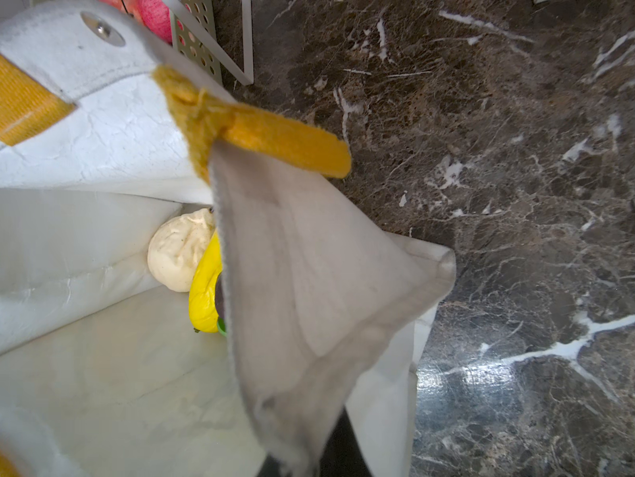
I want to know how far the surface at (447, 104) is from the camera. approx. 24.9 cm
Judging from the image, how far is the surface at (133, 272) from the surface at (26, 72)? approx. 20.4 cm
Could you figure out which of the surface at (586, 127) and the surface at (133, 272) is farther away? the surface at (133, 272)
